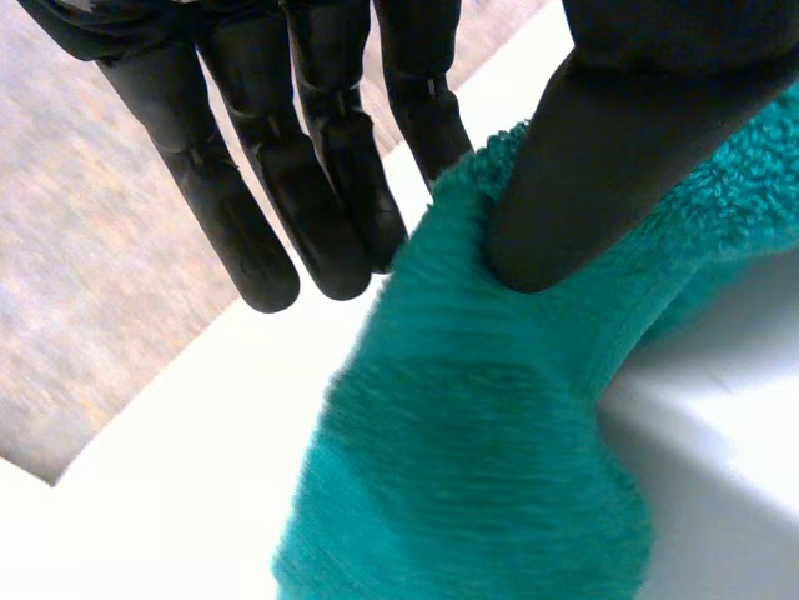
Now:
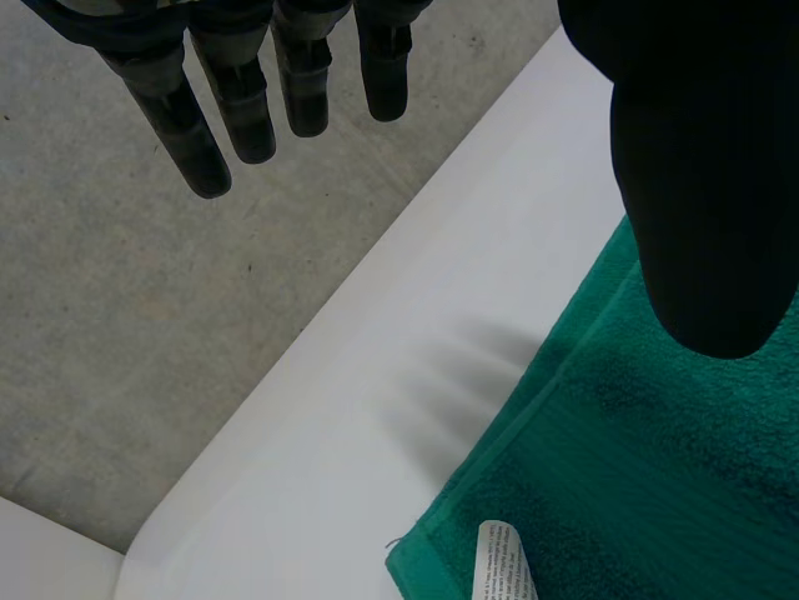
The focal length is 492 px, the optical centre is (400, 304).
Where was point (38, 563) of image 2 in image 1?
out of view
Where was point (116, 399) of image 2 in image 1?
[59, 323]
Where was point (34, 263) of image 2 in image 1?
out of view
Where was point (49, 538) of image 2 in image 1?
out of view
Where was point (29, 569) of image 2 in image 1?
out of view
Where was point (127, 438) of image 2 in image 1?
[68, 365]
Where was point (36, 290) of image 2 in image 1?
out of view
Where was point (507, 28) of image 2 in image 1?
out of view
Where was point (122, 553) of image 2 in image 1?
[53, 484]
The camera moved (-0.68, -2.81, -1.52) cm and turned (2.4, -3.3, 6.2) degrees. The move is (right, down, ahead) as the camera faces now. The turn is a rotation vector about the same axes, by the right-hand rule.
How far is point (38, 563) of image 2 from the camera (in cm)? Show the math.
In image 1: out of view, so can't triangulate
Estimated depth ≈ 48.1 cm
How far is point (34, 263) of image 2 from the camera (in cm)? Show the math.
In image 1: out of view, so can't triangulate
Estimated depth ≈ 51.3 cm
